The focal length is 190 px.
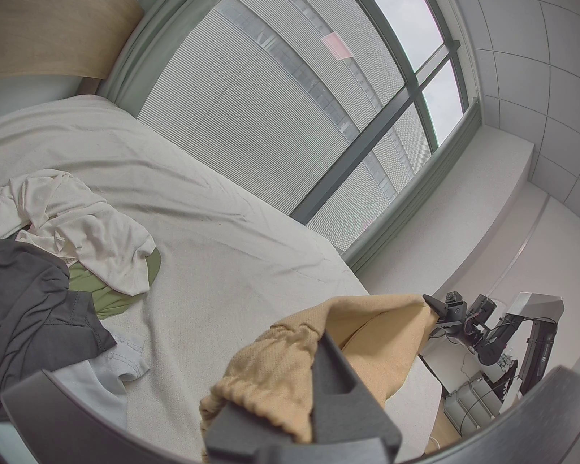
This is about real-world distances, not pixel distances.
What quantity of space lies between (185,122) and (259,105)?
450 millimetres

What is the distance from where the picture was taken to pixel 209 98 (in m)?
0.871

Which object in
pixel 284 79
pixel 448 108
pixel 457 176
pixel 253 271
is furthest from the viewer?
pixel 457 176

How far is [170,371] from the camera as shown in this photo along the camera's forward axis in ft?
0.637

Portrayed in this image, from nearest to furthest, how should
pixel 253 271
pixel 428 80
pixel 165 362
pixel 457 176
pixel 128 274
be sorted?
pixel 165 362 → pixel 128 274 → pixel 253 271 → pixel 428 80 → pixel 457 176

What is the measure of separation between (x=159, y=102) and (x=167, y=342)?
1148 mm

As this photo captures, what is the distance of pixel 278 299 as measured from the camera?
0.504m

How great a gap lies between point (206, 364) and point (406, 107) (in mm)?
1927

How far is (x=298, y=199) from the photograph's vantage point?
1542 millimetres

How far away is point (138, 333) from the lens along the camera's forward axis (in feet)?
0.660

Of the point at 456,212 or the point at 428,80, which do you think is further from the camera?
the point at 456,212

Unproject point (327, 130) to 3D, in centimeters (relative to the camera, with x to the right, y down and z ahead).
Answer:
(27.3, -75.4, 127.0)

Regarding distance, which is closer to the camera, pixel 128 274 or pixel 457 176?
pixel 128 274

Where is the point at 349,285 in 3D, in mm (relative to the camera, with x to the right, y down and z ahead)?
(347, 316, 1044)

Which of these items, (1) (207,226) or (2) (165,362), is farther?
(1) (207,226)

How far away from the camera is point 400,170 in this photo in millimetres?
1655

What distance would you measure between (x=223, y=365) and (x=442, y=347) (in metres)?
2.734

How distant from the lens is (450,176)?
170.7 cm

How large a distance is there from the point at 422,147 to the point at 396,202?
69.2 centimetres

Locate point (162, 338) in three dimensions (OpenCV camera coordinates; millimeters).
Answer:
(-188, 158, 223)

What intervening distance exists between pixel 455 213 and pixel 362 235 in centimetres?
108.2

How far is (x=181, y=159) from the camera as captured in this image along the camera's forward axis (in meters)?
0.764

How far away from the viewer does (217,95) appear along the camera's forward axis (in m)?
0.881
